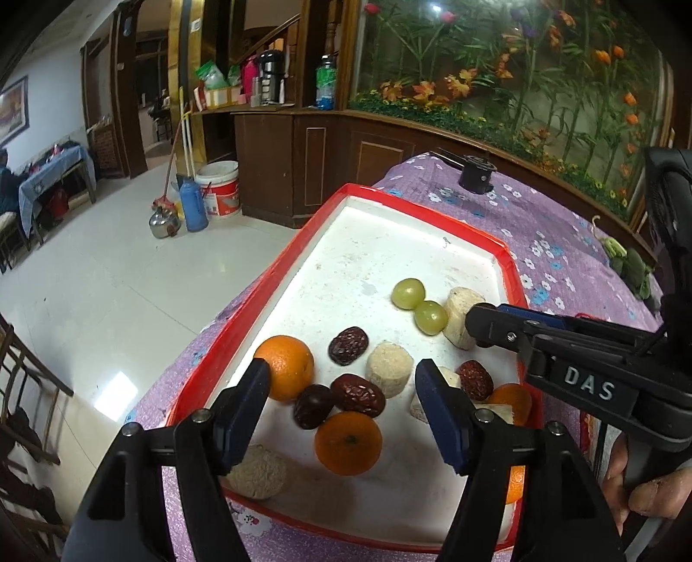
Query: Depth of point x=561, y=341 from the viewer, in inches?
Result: 2.7 in
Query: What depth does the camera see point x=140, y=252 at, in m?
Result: 1.372 m
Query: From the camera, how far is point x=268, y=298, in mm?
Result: 179 mm
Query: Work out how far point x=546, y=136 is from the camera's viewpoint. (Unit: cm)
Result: 84.9 cm
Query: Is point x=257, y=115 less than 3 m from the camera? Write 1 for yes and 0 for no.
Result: 1
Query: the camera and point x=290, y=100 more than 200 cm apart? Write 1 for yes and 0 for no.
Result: 0
